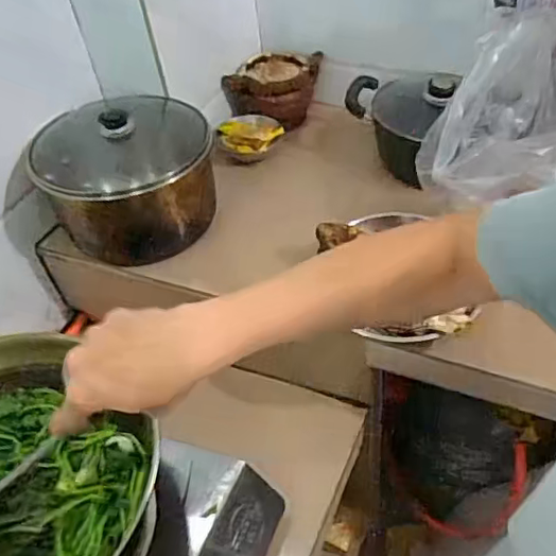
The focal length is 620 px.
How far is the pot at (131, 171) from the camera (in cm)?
83.4
